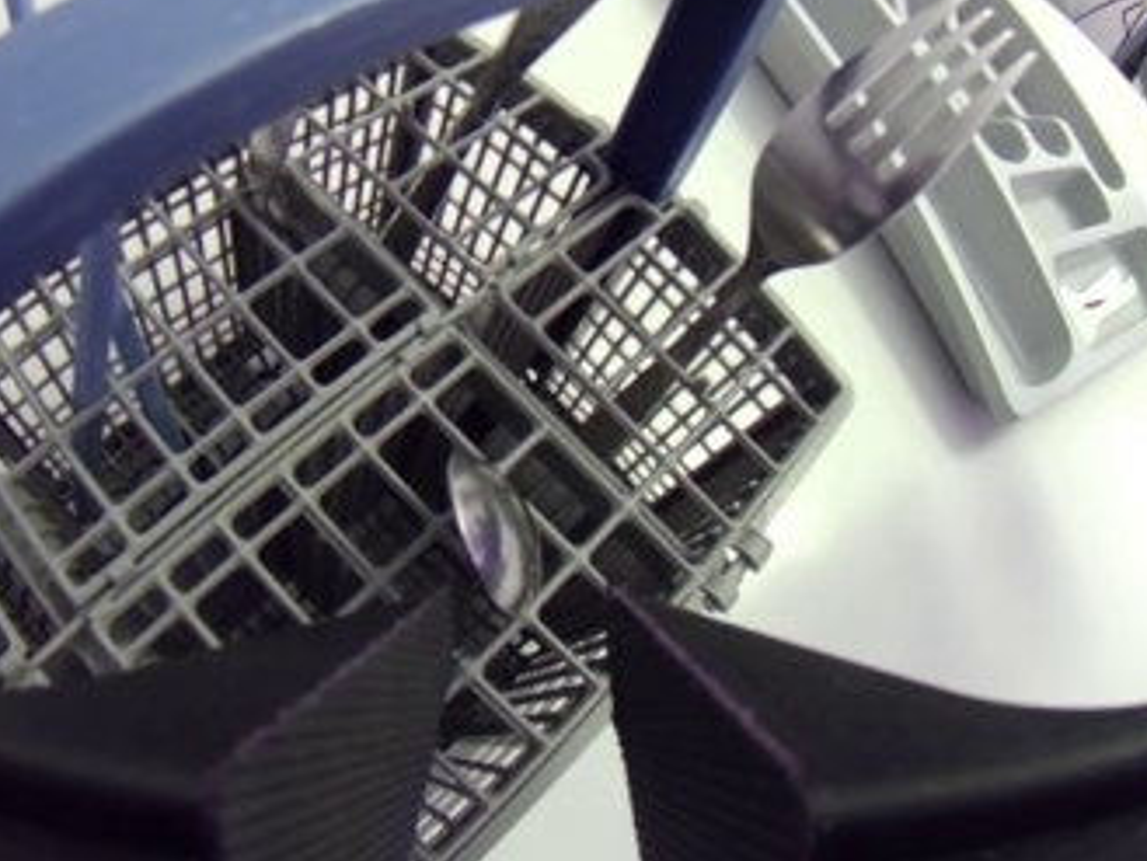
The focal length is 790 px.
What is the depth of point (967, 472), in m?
0.333
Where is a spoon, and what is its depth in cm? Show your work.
Location: (482, 531)
Edges: (455, 454), (525, 594)
Apparent size = √((525 - 455)² + (594 - 454)²) = 157 px
Actual size ≈ 2.8 cm
Distance from the camera = focal length × actual size / apparent size = 790 × 2.8 / 157 = 14.1 cm
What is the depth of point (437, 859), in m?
0.115
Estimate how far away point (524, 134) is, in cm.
19.0
